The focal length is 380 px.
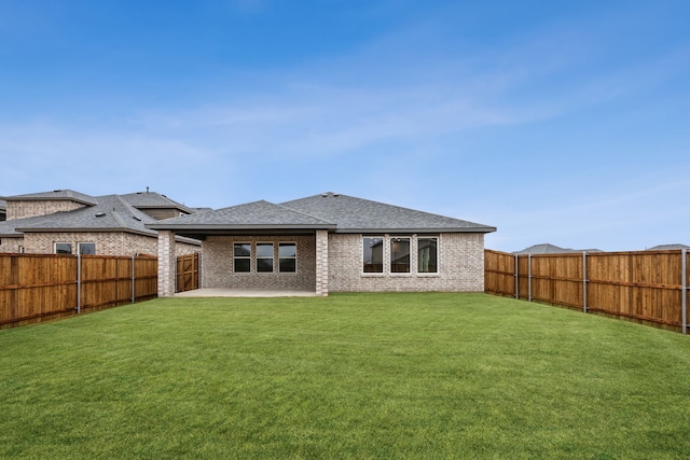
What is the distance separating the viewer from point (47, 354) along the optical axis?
637 cm

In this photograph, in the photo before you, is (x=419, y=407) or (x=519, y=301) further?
(x=519, y=301)

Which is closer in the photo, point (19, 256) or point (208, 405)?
point (208, 405)

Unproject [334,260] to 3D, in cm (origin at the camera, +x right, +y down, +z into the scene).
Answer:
(-48, 142, 1778)

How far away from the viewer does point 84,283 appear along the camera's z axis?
11.6m

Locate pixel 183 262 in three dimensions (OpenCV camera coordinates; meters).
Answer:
(-7.92, 1.59, 18.55)

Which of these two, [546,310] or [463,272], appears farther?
[463,272]

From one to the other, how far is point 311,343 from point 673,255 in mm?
9104

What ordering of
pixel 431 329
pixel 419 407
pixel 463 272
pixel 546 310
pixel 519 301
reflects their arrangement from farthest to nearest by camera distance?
pixel 463 272 → pixel 519 301 → pixel 546 310 → pixel 431 329 → pixel 419 407

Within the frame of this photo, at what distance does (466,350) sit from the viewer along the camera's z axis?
6.46 m

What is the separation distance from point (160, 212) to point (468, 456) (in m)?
29.3

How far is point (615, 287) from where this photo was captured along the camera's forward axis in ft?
36.0

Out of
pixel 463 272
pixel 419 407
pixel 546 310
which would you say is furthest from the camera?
pixel 463 272

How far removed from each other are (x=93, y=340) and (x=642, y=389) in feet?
29.7

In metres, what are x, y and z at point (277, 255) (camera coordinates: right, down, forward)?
(-3.41, 1.31, 19.08)

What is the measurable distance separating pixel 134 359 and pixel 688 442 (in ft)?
22.6

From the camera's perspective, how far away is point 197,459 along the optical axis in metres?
3.00

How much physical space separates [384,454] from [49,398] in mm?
3959

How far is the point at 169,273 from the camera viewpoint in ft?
50.5

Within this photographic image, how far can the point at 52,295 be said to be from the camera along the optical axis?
10.4m

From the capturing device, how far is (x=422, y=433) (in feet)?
11.2

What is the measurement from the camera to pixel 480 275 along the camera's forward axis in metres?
17.5

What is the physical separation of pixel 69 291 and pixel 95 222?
36.2ft
